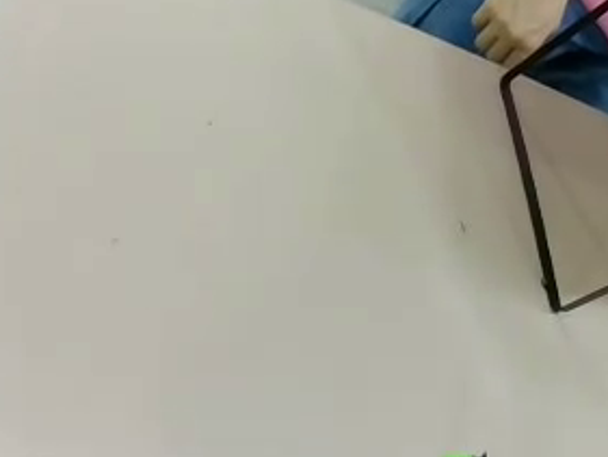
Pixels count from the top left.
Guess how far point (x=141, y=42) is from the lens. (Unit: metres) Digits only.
0.483
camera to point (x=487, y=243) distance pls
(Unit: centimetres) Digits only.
57.9
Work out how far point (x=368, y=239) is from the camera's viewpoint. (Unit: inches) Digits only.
20.4
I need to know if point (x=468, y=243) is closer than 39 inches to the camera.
Yes
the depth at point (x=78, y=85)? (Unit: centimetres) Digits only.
44.2
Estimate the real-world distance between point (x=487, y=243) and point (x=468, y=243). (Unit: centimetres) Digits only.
2.1
